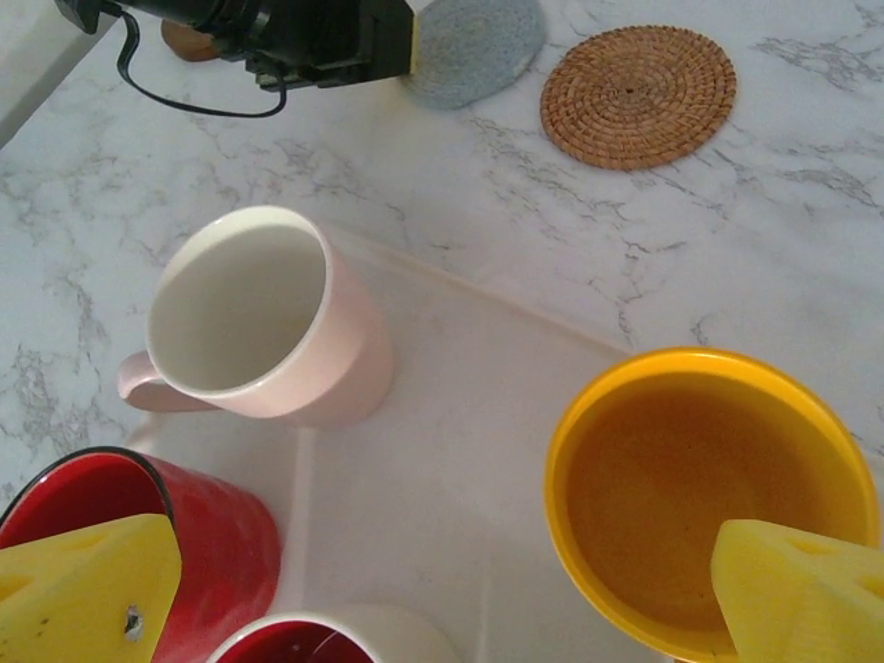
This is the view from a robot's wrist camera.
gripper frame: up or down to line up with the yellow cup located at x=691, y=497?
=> down
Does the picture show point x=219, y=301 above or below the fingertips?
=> above
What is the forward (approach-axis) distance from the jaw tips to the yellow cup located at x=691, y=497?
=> 10.5 centimetres
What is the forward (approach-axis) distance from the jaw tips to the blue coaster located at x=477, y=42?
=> 34.6 centimetres
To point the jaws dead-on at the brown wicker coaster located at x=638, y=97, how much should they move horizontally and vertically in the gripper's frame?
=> right: 11.1 centimetres, then up: 6.7 centimetres
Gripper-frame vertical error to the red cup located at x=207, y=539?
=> down: 8.8 centimetres
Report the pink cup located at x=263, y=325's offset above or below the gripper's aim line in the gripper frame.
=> down: 3.3 centimetres
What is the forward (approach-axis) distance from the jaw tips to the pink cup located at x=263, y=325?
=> 17.0 centimetres
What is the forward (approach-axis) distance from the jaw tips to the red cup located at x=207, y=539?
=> 8.7 centimetres
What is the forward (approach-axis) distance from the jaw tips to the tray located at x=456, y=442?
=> 15.0 centimetres
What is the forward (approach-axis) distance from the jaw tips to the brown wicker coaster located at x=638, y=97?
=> 27.4 centimetres
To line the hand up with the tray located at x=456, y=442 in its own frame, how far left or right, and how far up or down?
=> right: 0.5 centimetres, then down: 8.6 centimetres
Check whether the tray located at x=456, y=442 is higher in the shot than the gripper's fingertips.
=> yes
